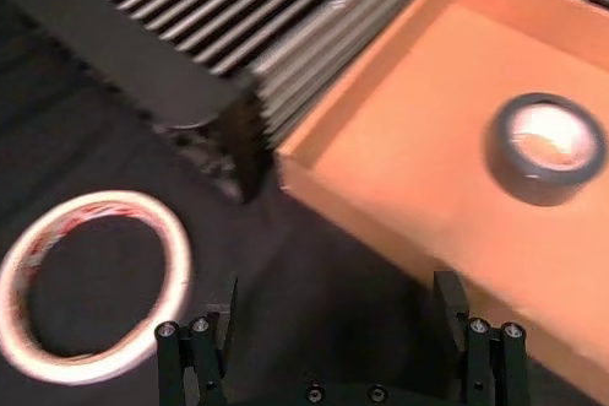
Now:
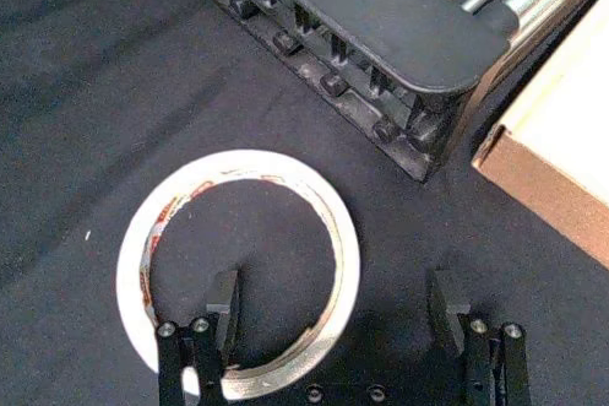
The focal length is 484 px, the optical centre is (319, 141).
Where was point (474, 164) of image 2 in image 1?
[283, 187]
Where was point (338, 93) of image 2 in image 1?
[181, 143]
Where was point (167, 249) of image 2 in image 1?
[39, 274]
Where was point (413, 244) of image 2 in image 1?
[234, 251]
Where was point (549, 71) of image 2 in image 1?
[317, 112]
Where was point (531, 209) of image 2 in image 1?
[325, 216]
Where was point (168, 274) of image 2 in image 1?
[39, 293]
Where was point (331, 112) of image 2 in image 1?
[178, 158]
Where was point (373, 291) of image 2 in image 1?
[201, 289]
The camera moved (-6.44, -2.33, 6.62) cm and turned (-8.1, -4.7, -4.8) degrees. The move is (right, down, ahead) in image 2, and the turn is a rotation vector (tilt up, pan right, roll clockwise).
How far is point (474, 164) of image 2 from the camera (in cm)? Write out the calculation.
Same point in image 1: (283, 187)
Lens distortion: small
Corrected for the turn = (283, 187) rotated by (8.1, 4.7, 4.8) degrees = (322, 117)
Shift in x = 322 - 474 = -152 px
Pixels from centre = 322 - 319 = 3 px
Depth = (focal length * move right - pixels from centre * move ahead) / shift = (484 * (-6.44) - 3 * 6.62) / (-152) = (-3116.96 - 19.86) / (-152) = -3136.82 / (-152) = 20.6 cm
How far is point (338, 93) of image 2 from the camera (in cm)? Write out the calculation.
Same point in image 1: (181, 143)
Lens distortion: small
Corrected for the turn = (181, 143) rotated by (8.1, 4.7, 4.8) degrees = (225, 65)
Shift in x = 225 - 338 = -113 px
Pixels from centre = 225 - 319 = -94 px
Depth = (focal length * move right - pixels from centre * move ahead) / shift = (484 * (-6.44) - (-94) * 6.62) / (-113) = (-3116.96 - (-622.28)) / (-113) = -2494.68 / (-113) = 22.1 cm
